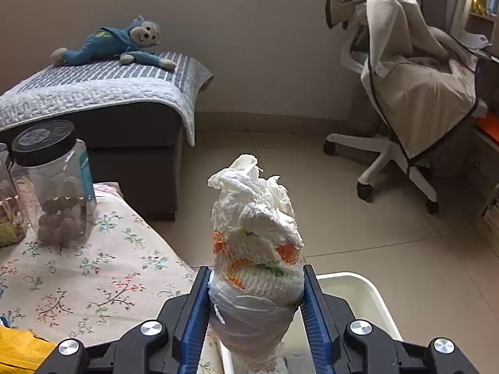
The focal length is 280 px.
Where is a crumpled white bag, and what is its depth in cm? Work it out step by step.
Position in the image: (254, 242)
Edges: (214, 270), (303, 268)
Size in the image = sqrt((303 - 214)^2 + (270 - 268)^2) = 89 px
Actual size: about 3.2 cm
Depth = focal length * actual size / size in the image = 280 * 3.2 / 89 = 10.1 cm
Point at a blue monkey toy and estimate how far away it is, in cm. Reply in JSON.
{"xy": [110, 45], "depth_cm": 68.9}
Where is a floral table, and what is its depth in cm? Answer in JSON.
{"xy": [101, 269], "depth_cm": 32.7}
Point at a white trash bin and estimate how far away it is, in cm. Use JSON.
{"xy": [371, 292], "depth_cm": 36.1}
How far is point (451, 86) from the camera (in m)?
0.646
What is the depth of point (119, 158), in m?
0.598
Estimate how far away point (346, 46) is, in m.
0.982
